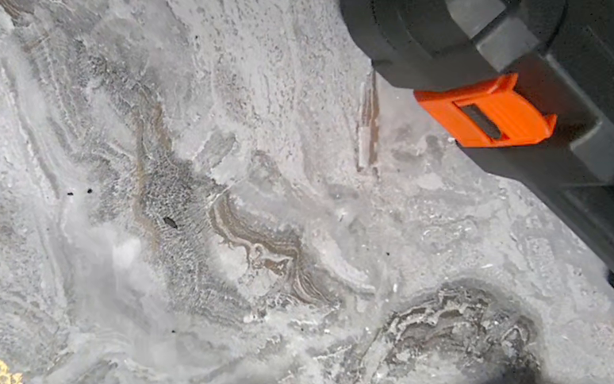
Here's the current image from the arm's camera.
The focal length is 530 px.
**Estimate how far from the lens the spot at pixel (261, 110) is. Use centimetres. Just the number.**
26.1

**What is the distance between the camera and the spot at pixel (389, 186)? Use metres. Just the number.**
0.302

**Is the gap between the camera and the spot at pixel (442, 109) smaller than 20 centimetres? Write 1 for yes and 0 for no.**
0

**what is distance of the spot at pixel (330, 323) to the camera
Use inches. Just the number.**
11.5

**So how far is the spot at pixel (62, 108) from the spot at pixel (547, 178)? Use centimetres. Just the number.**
22.0

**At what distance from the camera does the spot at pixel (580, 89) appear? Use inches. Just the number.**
9.4

